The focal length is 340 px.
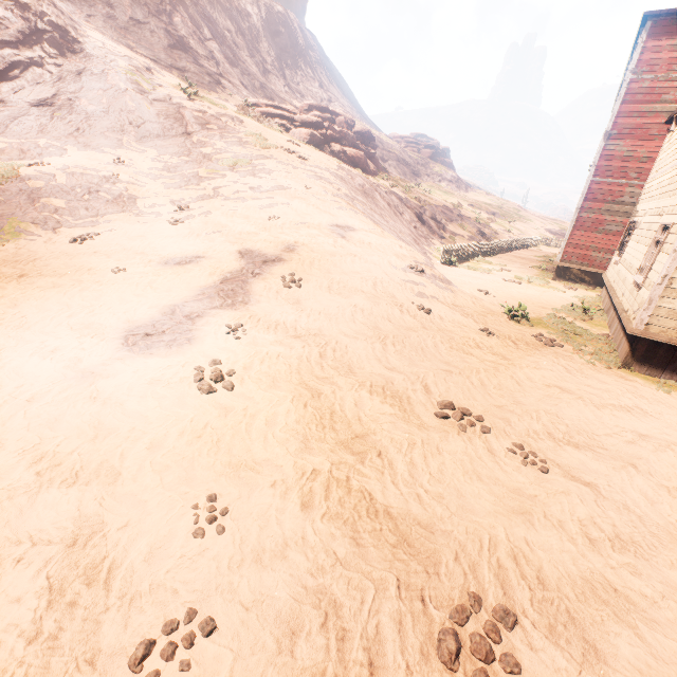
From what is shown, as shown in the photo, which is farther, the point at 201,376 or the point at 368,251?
the point at 368,251

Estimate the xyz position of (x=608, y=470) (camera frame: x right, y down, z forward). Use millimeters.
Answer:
(3824, 1863, 4789)

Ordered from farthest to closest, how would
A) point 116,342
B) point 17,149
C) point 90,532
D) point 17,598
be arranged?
point 17,149
point 116,342
point 90,532
point 17,598

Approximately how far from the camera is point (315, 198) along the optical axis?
14281mm

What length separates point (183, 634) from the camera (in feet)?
8.08

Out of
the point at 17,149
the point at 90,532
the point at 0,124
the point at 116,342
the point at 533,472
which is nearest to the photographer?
the point at 90,532

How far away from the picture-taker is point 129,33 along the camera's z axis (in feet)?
80.5

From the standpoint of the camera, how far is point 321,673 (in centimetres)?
235

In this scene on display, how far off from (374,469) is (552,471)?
255 cm

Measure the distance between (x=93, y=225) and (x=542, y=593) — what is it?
566 inches

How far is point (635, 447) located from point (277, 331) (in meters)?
6.45

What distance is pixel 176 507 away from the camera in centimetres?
335

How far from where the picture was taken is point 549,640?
2.73 metres

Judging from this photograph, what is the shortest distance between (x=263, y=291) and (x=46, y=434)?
5180mm

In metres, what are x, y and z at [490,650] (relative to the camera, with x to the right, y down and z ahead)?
(1.14, 2.34, 2.55)

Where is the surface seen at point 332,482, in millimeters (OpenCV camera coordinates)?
(-66, 1642, 3850)

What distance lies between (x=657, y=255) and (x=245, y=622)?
11068mm

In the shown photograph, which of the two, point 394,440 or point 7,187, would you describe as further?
point 7,187

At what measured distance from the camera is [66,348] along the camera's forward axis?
5723 mm

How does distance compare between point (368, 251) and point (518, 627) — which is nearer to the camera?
point (518, 627)

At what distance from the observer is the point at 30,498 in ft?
10.7

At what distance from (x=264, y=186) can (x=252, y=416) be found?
12.2 m

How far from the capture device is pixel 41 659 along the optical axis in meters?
2.22
